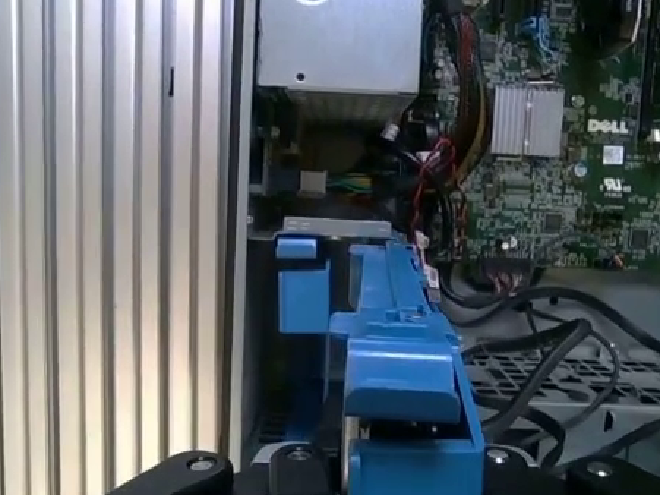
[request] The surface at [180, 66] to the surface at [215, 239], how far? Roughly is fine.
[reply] 12 centimeters
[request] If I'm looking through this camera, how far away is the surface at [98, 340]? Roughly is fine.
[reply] 40 centimeters
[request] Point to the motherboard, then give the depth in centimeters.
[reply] [575, 163], 37 centimeters
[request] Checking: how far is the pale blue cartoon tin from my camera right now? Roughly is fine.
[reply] I can't answer that: there isn't a pale blue cartoon tin in the photo.
